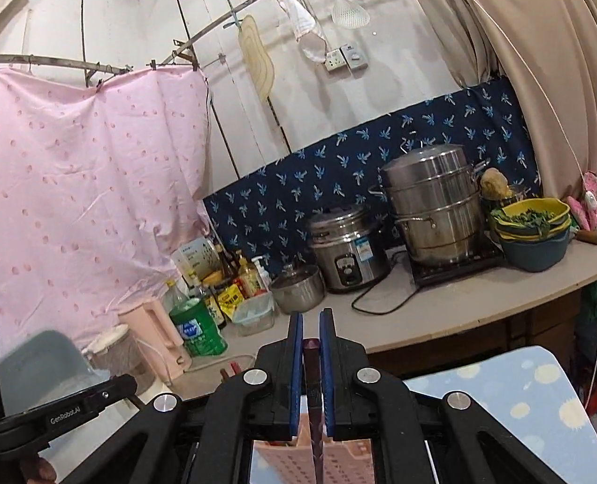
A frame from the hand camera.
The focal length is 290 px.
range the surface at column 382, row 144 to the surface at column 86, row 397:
1120 mm
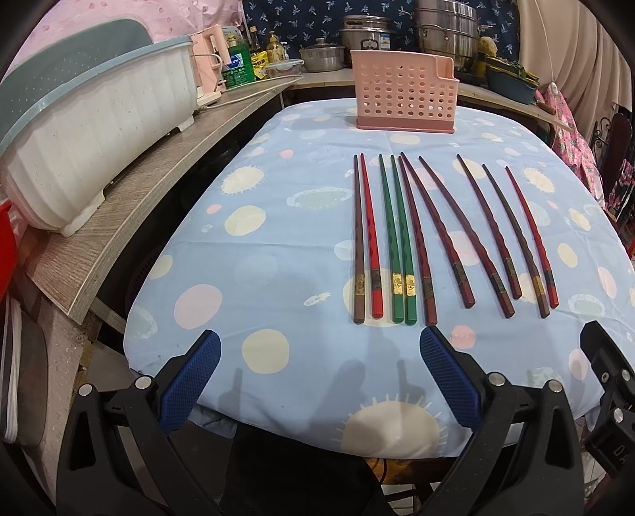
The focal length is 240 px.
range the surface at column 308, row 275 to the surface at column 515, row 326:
177 mm
